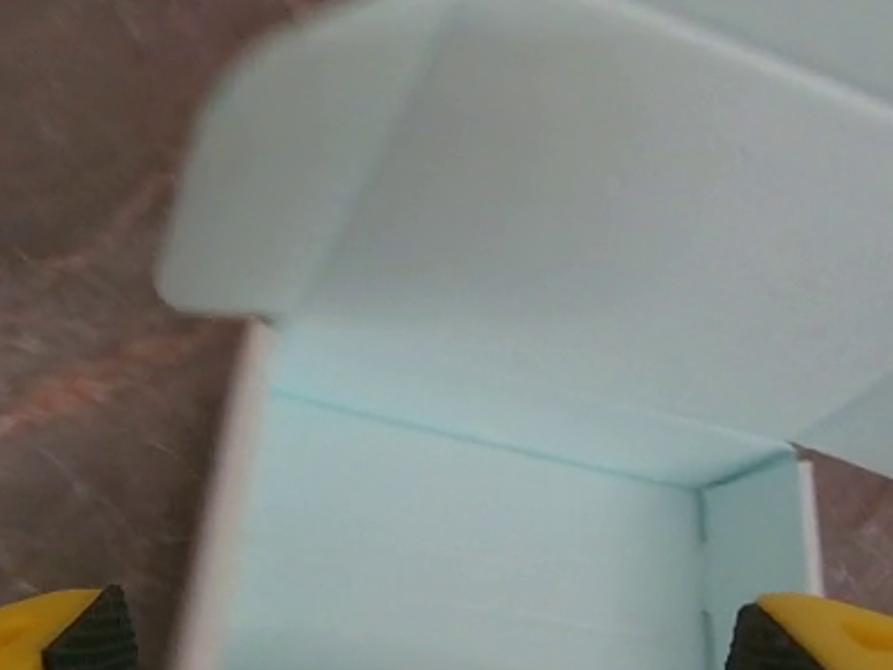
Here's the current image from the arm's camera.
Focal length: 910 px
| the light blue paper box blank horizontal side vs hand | right |
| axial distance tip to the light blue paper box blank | 94 mm |
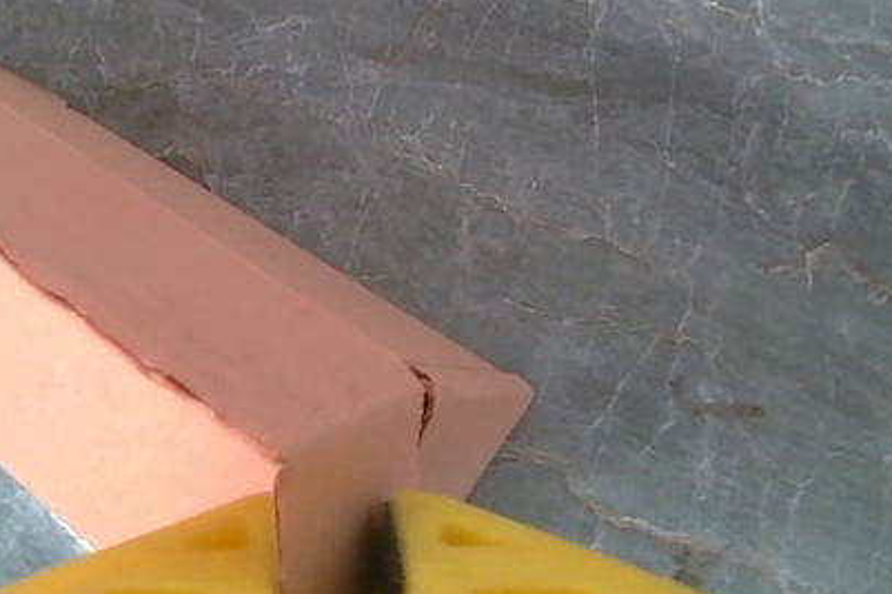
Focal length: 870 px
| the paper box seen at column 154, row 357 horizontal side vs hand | left |
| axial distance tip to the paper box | 15 mm |
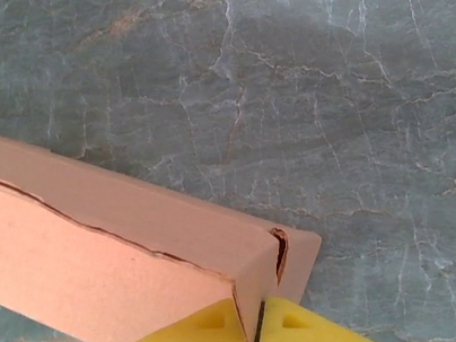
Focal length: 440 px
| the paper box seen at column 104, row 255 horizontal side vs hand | left |
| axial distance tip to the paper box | 20 mm |
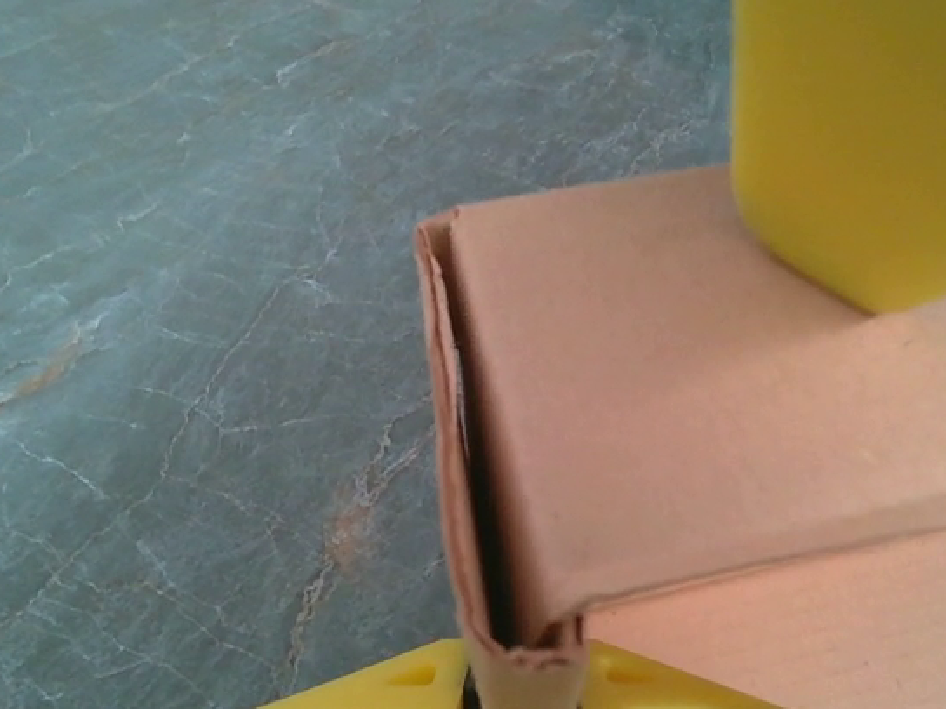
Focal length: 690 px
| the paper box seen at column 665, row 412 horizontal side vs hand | right |
